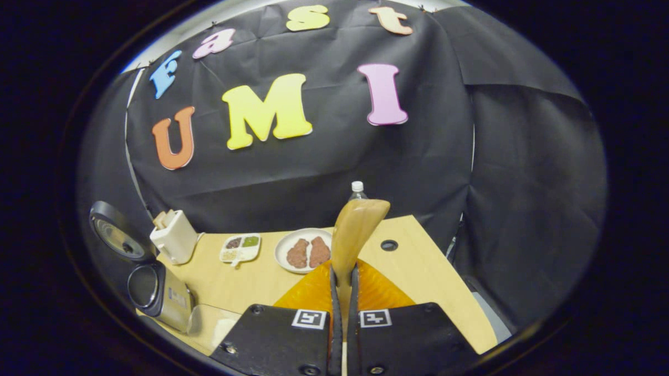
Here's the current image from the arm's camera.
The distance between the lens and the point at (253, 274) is 43 cm.
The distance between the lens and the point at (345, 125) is 63 cm.
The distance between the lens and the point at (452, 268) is 35 cm.
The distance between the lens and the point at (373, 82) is 57 cm.
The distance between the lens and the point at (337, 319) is 6 cm.
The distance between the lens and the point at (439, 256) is 41 cm.
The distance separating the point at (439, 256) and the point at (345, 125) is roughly 59 cm.
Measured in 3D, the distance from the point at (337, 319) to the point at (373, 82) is 75 cm.
